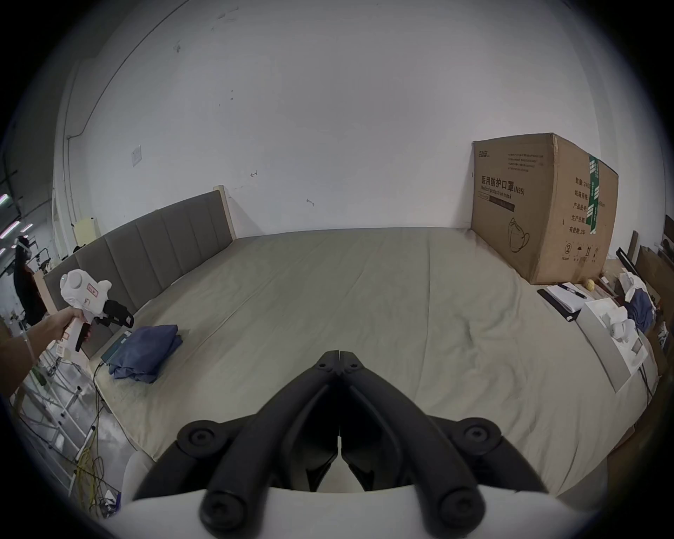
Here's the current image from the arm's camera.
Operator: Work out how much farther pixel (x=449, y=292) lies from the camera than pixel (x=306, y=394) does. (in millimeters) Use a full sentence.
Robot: From the camera, pixel (x=449, y=292) is more distant than pixel (x=306, y=394) by 423 millimetres.
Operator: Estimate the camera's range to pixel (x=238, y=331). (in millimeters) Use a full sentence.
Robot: In camera coordinates, pixel (x=238, y=331) has a depth of 446 millimetres.
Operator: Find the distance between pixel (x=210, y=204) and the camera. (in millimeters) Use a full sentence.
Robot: The camera is separated from pixel (x=210, y=204) by 1003 millimetres.
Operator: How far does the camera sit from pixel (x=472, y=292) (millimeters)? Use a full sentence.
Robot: Pixel (x=472, y=292) lies at roughly 475 millimetres from the camera.
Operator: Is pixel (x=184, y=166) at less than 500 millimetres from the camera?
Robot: no
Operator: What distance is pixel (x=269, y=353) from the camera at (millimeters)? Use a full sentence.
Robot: Measured from the camera, pixel (x=269, y=353) is 382 millimetres away.
